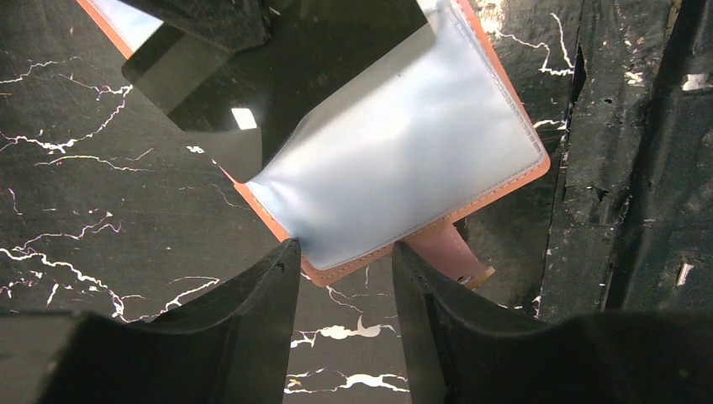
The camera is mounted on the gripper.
[request] the surface at (604,300) further from lens than the surface at (443,255)
a: Yes
b: No
[reply] a: Yes
[request] How far does the surface at (370,38) lie from the point of view of this shot?
a: 0.045 meters
b: 0.108 meters
c: 0.029 meters
d: 0.070 meters
[reply] b: 0.108 meters
[request] How far is the surface at (406,225) located from the surface at (604,300)?
a: 0.046 meters
b: 0.069 meters
c: 0.103 meters
[reply] c: 0.103 meters
[request] I'd like the distance from the camera to the surface at (160,239).
a: 0.053 meters
b: 0.094 meters
c: 0.030 meters
d: 0.164 meters
[reply] d: 0.164 meters
[request] Could you estimate how much farther the surface at (44,157) is from the camera than the surface at (406,225)?
a: 0.020 meters
b: 0.042 meters
[reply] a: 0.020 meters
[request] Range to the surface at (623,282)?
a: 0.153 meters
b: 0.101 meters
c: 0.232 meters
d: 0.351 meters
[reply] a: 0.153 meters
